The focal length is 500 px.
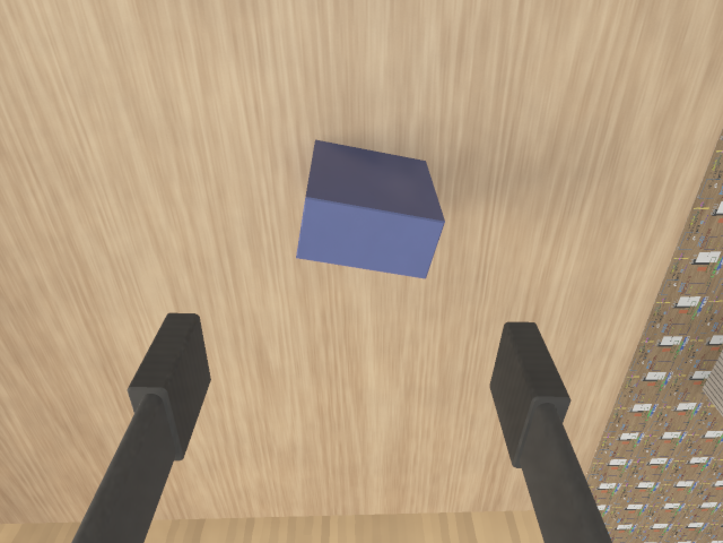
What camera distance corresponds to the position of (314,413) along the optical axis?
46.6 centimetres

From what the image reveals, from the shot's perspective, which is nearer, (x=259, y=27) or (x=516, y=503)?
(x=259, y=27)

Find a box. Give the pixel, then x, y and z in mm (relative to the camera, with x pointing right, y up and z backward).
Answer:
[369, 212], at (4, 30, -256)

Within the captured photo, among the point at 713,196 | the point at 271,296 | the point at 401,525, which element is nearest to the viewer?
the point at 271,296

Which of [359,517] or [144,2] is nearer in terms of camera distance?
[144,2]

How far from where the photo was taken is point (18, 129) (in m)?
0.31

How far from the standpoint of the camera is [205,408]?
46.0cm

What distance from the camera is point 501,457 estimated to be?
50.8cm

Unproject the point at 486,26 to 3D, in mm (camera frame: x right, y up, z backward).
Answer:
(71, 138, -284)

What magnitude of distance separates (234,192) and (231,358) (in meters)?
0.15

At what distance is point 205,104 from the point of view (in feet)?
1.00

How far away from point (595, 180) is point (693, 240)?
135.0cm

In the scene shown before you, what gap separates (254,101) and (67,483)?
0.46 meters

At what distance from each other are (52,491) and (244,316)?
0.33 m

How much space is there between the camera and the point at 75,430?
0.47 meters

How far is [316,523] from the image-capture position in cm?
66.3

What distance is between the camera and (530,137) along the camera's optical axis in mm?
321

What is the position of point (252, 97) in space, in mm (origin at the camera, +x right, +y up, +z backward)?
(-66, 105, -304)
